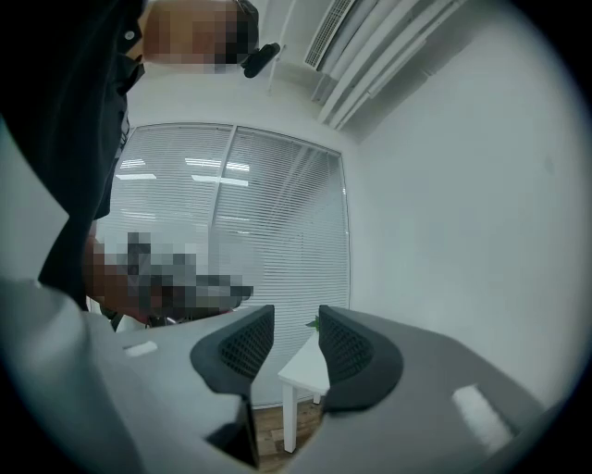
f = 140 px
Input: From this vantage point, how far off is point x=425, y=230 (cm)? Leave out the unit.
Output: 79.8
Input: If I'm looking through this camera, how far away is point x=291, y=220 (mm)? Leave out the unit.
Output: 1053
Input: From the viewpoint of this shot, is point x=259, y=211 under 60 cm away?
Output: nope
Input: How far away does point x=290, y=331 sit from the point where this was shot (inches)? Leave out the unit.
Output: 35.7
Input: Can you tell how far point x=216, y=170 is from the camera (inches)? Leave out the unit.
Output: 36.0
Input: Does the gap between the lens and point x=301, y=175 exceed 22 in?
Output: yep
